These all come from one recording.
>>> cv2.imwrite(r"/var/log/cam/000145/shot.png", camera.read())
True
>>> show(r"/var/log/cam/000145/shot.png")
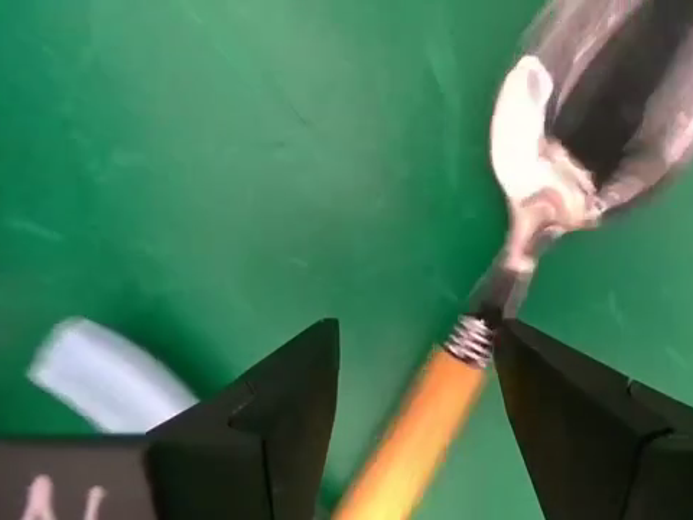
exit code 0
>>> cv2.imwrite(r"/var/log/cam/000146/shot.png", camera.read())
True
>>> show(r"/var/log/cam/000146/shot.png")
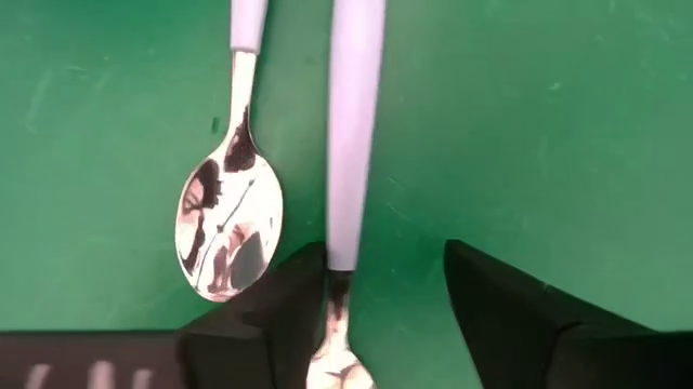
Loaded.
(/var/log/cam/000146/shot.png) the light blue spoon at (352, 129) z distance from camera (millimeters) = 87
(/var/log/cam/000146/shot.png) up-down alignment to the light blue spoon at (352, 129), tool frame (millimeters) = 42 up
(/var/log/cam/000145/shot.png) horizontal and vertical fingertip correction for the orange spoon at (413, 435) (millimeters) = 2 to the left, 23 down
